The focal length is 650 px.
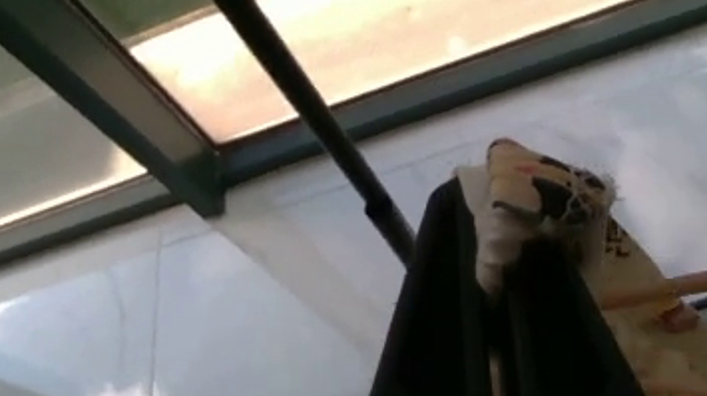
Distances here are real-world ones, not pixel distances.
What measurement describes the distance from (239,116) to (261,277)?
0.393 metres

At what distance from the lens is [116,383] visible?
143.7 cm

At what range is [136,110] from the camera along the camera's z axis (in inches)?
54.13

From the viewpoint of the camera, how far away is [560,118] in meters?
1.366

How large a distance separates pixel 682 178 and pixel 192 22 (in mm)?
1014

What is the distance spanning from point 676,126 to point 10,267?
1.630m

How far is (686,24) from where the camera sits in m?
1.346

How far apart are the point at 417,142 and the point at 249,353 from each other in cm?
58.2

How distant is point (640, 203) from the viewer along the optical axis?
3.997ft

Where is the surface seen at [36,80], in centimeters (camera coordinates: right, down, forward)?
(-64.7, -24.1, 141.3)

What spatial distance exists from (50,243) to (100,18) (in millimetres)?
681

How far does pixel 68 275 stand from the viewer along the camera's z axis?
5.432 ft

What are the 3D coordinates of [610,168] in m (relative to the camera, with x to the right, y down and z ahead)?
(0.519, -0.060, 1.271)

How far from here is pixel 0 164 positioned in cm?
161.1

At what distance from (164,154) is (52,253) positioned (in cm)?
51.8

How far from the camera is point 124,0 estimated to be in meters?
1.271

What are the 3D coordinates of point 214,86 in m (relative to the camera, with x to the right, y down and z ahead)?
(-0.305, -0.246, 1.489)

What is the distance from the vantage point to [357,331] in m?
1.296
